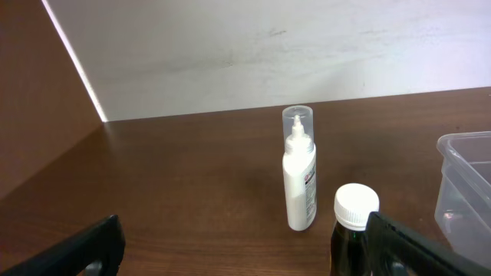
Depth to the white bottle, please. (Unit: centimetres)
24.5 cm
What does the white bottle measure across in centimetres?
3.4 cm
